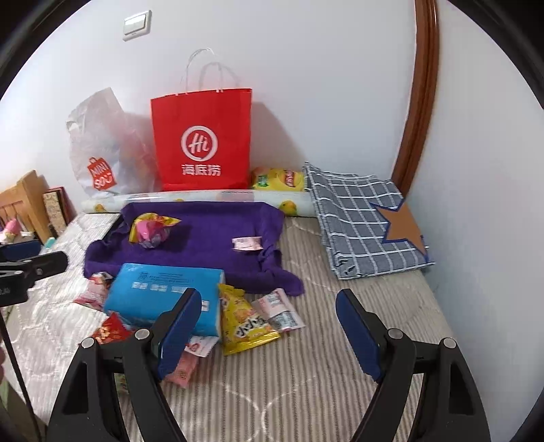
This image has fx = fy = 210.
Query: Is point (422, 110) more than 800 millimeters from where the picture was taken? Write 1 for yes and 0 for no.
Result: 0
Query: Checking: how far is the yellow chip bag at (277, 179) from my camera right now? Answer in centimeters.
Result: 52.9 centimeters or so.
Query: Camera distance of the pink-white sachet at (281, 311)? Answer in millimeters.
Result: I'd say 260 millimeters.
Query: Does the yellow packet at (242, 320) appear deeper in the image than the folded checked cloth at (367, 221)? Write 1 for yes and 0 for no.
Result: 0
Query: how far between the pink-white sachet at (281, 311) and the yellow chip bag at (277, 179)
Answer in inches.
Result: Approximately 14.4 inches.
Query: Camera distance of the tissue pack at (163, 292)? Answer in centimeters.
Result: Close to 22.2 centimeters.
